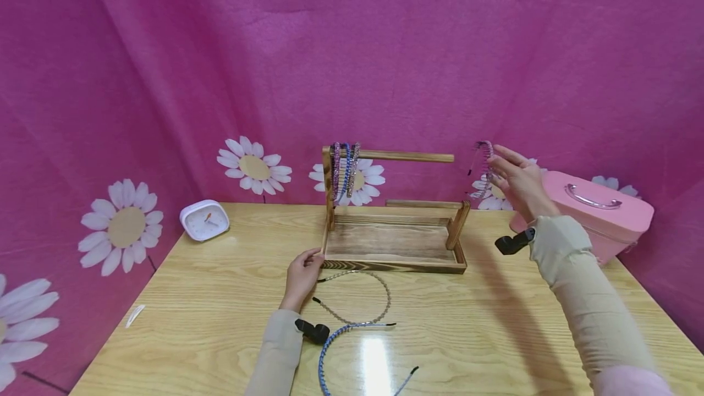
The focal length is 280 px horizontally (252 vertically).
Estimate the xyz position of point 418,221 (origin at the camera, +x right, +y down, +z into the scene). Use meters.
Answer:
(0.173, 0.062, 0.668)

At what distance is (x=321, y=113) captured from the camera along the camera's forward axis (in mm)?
566

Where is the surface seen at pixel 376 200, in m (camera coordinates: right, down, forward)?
(0.076, 0.007, 0.724)

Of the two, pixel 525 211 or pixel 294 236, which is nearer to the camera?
pixel 525 211

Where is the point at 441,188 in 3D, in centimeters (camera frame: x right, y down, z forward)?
(23.6, -2.7, 68.8)

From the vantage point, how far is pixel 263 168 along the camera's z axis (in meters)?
0.657

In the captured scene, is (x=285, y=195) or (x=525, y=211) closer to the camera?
(x=525, y=211)

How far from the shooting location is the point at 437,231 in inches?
26.16

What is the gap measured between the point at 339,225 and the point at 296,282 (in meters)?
0.226

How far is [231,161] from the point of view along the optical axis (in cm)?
65.5

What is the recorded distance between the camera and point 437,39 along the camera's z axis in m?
0.470

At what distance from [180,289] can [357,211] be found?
0.426 m

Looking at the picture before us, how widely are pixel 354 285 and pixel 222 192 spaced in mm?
442

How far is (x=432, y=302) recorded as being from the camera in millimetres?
525

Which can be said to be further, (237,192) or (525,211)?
(237,192)

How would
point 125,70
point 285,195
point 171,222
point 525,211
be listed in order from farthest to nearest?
point 285,195 > point 171,222 > point 125,70 > point 525,211

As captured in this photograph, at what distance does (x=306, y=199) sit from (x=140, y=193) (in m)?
0.350

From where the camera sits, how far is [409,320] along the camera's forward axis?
49.3cm

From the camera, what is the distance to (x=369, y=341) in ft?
1.528

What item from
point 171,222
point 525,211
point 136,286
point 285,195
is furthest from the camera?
point 285,195

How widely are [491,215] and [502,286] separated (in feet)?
0.747

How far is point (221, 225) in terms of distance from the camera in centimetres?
65.8

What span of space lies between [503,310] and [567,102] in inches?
18.03
